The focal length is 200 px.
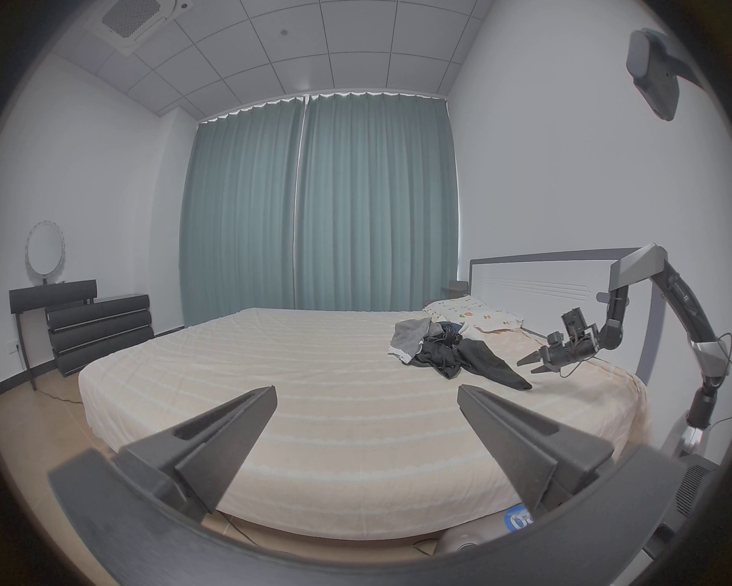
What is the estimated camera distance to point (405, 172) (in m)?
1.853

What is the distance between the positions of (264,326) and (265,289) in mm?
1011

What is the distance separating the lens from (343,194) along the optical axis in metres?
1.880

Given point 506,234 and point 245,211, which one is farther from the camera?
point 245,211

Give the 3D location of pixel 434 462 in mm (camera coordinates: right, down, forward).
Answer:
(127, 308, 281)

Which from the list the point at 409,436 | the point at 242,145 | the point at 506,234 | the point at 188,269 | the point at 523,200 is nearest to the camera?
the point at 409,436

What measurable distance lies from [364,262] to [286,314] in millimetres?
910

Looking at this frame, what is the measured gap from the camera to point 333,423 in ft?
1.293

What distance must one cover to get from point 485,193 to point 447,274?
0.894 m

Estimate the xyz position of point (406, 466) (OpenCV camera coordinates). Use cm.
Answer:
(7.4, 31.0, 27.8)

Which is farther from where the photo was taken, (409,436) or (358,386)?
(358,386)

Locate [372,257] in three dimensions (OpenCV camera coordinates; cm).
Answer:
(7.0, -35.6, 195.8)

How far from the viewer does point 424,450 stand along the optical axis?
0.311 metres

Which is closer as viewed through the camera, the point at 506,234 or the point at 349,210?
the point at 506,234

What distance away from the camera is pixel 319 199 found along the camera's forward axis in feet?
6.177

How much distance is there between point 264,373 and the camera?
58.7cm

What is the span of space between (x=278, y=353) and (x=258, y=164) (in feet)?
7.107

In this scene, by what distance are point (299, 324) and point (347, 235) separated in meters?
1.092

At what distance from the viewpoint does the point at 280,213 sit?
1891 mm

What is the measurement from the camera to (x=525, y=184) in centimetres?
88.9

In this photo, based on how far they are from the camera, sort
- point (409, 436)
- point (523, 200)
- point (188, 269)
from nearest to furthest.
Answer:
point (409, 436) → point (523, 200) → point (188, 269)

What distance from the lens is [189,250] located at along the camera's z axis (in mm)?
1918

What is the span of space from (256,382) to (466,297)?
1.577 metres
